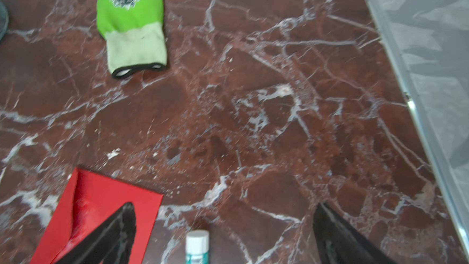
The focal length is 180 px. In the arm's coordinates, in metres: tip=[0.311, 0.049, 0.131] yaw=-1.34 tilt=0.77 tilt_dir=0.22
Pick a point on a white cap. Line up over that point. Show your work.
White cap: pixel (198, 237)
Spot straight below the gripper: (222, 186)
Error right in the picture: about -0.025 m
Error up in the picture: about -0.044 m
Picture right, in the arm's axes = (cos(yaw), sin(yaw)) = (cos(-1.34), sin(-1.34)) = (0.229, -0.973)
Picture up, in the arm's axes = (-sin(yaw), cos(yaw)) = (0.973, 0.229)
Move = error right * picture right + error up * picture up = -0.025 * (0.229, -0.973) + (-0.044) * (0.973, 0.229) = (-0.049, 0.014) m
New position = tip + move = (0.311, 0.049) + (-0.049, 0.014) = (0.262, 0.063) m
Distance to move = sqrt((-0.049)^2 + 0.014^2) = 0.051 m
Lined up before moving (within 0.02 m)? 0.051 >= 0.02, so no
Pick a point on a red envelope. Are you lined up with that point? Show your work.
Red envelope: pixel (94, 195)
Spot straight below the gripper: (222, 186)
Error right in the picture: about -0.146 m
Error up in the picture: about -0.010 m
Picture right, in the arm's axes = (cos(yaw), sin(yaw)) = (cos(-1.34), sin(-1.34)) = (0.229, -0.973)
Picture up, in the arm's axes = (-sin(yaw), cos(yaw)) = (0.973, 0.229)
Move = error right * picture right + error up * picture up = -0.146 * (0.229, -0.973) + (-0.010) * (0.973, 0.229) = (-0.043, 0.140) m
New position = tip + move = (0.311, 0.049) + (-0.043, 0.140) = (0.268, 0.189) m
Distance to move = sqrt((-0.043)^2 + 0.140^2) = 0.146 m
Lined up (within 0.02 m)? 0.146 >= 0.02, so no
